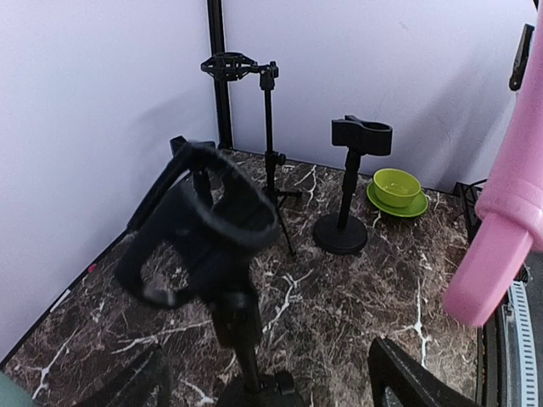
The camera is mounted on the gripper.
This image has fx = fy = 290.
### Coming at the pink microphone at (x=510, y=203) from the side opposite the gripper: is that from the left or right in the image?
Right.

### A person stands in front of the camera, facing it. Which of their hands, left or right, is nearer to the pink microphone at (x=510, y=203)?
Left.

